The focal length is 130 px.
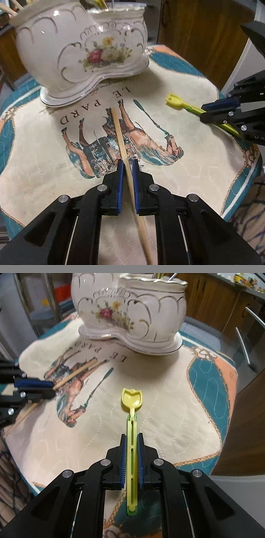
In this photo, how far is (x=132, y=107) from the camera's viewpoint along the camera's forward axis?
0.544 ft

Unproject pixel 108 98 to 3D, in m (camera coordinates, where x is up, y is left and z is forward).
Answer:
(0.048, 0.034, 0.173)

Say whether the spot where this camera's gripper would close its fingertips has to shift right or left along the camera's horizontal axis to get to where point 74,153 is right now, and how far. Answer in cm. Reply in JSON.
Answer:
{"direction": "left", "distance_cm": 6.1}

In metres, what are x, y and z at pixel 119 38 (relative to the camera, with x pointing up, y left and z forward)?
(0.110, 0.013, 0.116)

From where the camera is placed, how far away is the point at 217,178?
0.394 feet

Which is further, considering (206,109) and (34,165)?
(206,109)

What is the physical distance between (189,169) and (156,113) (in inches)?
3.23

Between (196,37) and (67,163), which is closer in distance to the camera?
(67,163)

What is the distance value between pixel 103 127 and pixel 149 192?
0.320ft

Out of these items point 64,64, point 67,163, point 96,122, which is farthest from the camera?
point 96,122

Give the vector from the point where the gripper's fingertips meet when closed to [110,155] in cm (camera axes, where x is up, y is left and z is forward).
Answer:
(1.1, 1.7, 0.2)

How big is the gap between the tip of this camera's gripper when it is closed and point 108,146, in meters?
0.030

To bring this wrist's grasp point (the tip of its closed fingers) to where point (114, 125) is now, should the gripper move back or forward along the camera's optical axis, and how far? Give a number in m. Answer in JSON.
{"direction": "forward", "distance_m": 0.021}

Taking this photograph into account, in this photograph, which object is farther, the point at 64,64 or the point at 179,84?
the point at 179,84

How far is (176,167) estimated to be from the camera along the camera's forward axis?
0.419 ft

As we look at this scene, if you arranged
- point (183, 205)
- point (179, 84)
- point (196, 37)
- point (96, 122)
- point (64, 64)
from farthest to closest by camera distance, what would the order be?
1. point (196, 37)
2. point (179, 84)
3. point (96, 122)
4. point (64, 64)
5. point (183, 205)

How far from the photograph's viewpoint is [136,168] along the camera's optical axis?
0.345 feet

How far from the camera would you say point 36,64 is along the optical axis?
0.278 ft

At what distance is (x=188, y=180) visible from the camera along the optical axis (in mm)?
121

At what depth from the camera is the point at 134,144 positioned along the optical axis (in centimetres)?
13.9

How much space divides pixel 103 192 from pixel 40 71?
0.132 meters

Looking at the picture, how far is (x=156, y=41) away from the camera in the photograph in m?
0.542

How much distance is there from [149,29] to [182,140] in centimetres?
68.7

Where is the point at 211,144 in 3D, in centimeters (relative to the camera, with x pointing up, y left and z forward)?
(-1.6, -10.4, 14.2)

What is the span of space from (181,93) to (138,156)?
0.124m

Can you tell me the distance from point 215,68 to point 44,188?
1.955 feet

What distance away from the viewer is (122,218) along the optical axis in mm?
100
